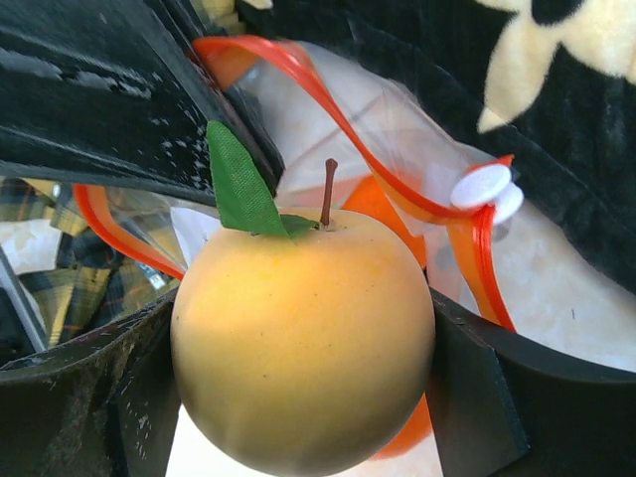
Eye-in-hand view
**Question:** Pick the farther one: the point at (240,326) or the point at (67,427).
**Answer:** The point at (240,326)

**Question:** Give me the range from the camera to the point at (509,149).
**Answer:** 26.9 centimetres

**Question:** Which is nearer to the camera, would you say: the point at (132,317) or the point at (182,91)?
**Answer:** The point at (182,91)

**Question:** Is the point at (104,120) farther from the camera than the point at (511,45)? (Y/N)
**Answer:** N

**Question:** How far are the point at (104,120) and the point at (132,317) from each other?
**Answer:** 5.6 centimetres

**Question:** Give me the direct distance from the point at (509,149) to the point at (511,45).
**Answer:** 6.7 centimetres

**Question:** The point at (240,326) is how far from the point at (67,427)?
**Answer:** 3.7 centimetres

